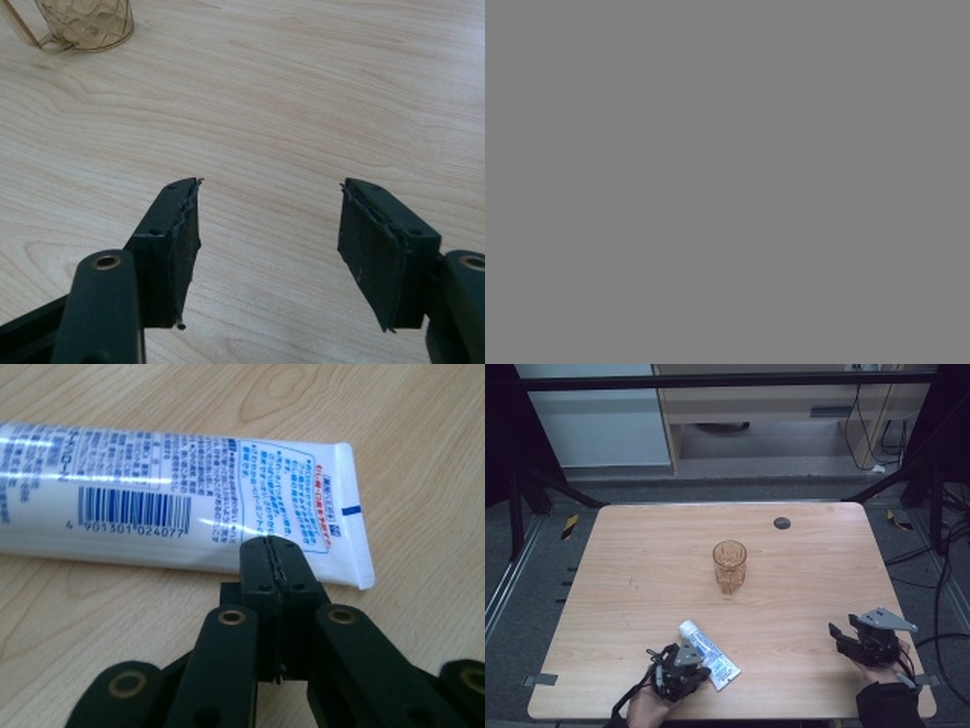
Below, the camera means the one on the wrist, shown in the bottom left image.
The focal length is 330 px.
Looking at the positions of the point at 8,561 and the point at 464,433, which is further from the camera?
the point at 464,433

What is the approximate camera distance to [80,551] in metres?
0.11

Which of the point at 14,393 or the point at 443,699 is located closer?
the point at 443,699

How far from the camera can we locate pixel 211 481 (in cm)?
11.2

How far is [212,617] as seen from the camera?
0.07 meters

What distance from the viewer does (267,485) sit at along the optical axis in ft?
0.39

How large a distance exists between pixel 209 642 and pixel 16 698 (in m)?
0.08

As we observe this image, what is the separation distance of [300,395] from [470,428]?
0.266ft

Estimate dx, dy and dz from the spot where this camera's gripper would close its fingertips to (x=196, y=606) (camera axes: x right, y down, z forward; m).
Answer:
(-0.022, 0.013, 0.001)

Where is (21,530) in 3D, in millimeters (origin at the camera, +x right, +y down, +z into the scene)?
(-69, -5, 100)

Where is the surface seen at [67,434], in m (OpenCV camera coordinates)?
(-0.057, -0.036, 0.104)

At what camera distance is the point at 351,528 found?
12.4 cm

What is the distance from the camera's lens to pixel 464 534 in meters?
0.14

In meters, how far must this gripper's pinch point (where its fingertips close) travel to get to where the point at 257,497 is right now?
0.02

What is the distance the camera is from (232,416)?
0.14m

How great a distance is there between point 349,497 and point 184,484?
0.206 ft

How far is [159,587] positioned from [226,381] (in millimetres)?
100

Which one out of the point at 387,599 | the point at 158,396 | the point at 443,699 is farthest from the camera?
the point at 158,396

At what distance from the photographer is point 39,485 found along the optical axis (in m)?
0.10

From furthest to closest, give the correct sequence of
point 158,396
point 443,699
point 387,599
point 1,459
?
1. point 158,396
2. point 387,599
3. point 1,459
4. point 443,699

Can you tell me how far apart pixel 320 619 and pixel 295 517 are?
0.178ft

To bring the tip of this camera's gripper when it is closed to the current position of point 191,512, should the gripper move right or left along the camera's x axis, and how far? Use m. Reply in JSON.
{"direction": "left", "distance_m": 0.023}

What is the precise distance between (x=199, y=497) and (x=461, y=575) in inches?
4.12

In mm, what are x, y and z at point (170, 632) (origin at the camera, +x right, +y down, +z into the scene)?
(-25, 30, 111)

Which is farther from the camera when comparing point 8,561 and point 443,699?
point 8,561

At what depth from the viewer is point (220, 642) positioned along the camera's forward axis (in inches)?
2.49

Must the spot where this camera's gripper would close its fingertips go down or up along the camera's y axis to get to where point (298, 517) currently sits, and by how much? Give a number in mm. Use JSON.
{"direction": "up", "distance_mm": 18}
